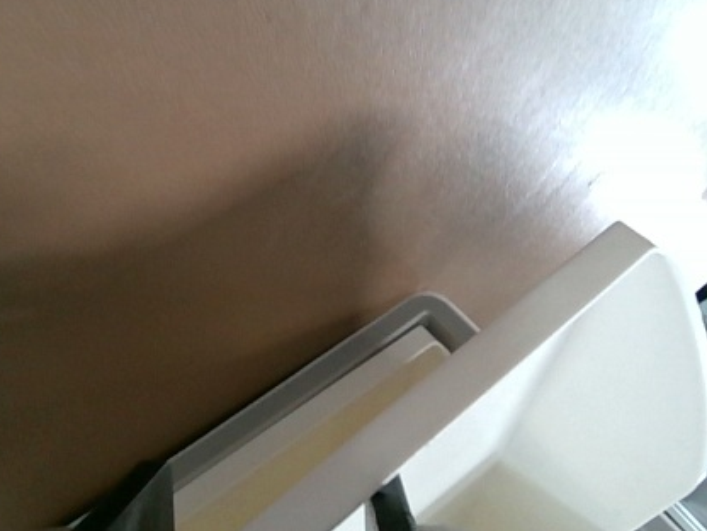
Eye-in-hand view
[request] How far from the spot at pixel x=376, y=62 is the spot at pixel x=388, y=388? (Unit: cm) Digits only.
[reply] 18.1
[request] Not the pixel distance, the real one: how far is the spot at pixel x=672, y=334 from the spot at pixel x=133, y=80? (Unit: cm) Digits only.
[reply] 16.6
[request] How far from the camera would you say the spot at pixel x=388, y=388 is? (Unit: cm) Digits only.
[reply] 32.2
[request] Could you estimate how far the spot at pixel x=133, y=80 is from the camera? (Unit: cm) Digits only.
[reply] 13.5
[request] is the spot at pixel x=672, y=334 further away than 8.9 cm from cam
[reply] yes
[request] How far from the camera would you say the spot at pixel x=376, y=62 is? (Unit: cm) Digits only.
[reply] 18.3
